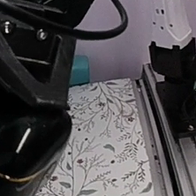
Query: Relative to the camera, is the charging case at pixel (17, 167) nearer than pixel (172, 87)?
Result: yes
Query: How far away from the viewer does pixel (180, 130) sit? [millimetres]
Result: 533mm
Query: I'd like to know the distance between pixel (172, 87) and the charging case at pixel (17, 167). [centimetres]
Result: 50.2cm
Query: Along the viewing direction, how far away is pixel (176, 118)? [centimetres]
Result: 56.6cm
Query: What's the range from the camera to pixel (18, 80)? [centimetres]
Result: 12.4cm
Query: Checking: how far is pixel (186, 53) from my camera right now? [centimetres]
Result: 51.4cm
